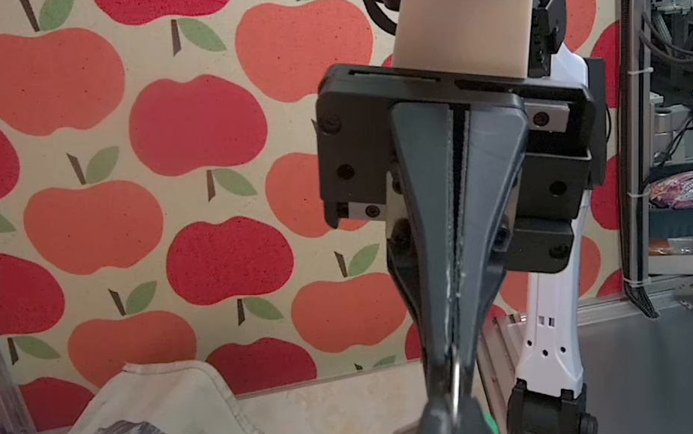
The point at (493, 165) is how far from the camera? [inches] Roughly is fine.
Approximately 6 inches.
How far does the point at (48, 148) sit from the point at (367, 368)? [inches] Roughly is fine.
Roughly 23 inches in a straight line.
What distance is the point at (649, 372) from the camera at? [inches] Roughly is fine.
Around 27 inches.
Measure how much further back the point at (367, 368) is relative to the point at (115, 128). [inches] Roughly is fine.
That's about 5 inches.
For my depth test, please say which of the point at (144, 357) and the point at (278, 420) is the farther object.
The point at (144, 357) is deeper.
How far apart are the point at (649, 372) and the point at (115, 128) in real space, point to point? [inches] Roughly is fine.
I get 32 inches.
